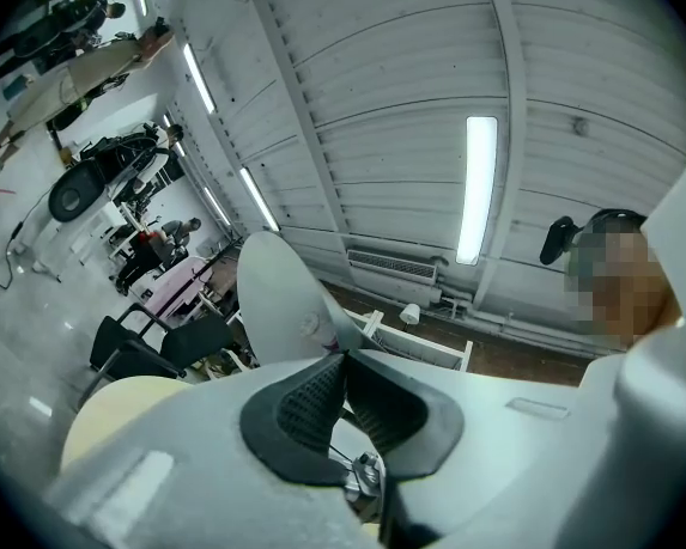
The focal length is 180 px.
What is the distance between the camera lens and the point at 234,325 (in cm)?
292.8

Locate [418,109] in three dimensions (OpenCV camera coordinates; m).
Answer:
(0.644, -1.372, 1.099)

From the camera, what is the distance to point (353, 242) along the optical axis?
111.80 inches

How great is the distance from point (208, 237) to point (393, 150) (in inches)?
240.76

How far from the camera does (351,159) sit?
181.7cm

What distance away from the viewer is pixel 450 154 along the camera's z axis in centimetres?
124.8

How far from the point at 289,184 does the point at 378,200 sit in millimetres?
1568

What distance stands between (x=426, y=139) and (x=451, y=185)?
49.2 cm

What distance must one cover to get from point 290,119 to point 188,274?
2234 mm

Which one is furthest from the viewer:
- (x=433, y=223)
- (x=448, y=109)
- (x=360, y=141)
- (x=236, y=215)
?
(x=236, y=215)

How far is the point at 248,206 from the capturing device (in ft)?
13.057

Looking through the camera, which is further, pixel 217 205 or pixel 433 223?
pixel 217 205

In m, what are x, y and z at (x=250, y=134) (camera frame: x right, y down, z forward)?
(-1.500, -2.269, 2.242)

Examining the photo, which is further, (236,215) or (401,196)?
(236,215)

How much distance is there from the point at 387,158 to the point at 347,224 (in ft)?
3.833

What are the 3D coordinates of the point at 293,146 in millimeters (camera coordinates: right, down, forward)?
(-660, -1727, 2046)

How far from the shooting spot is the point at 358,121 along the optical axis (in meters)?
1.439

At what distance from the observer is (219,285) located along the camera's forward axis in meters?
4.364

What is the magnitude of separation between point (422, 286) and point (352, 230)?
128.0 centimetres

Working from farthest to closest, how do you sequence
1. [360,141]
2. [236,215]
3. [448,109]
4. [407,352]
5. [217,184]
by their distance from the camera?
1. [236,215]
2. [217,184]
3. [407,352]
4. [360,141]
5. [448,109]

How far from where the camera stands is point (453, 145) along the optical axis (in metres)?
1.177

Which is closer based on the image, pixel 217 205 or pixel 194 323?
pixel 194 323

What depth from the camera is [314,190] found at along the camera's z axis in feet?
8.100
